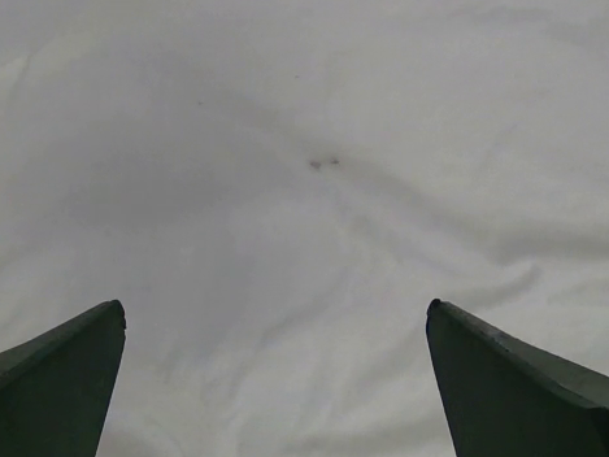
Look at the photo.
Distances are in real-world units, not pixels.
Q: The spot at pixel (342, 247) to the spot at pixel (295, 356), how far?
A: 2.5in
Q: What's the 3D distance the spot at pixel (221, 103) to the spot at pixel (294, 282)?
A: 3.9in
Q: Less than 6in between the lens and the spot at pixel (342, 247)? (yes/no)
A: No
Q: Looking at this photo, what's the depth of the spot at pixel (136, 256)?
A: 10.3in
Q: Between the spot at pixel (118, 226) and the spot at pixel (136, 256), how far is it?
A: 0.7in
Q: What's the camera depth reading for the spot at pixel (72, 35)?
A: 9.9in
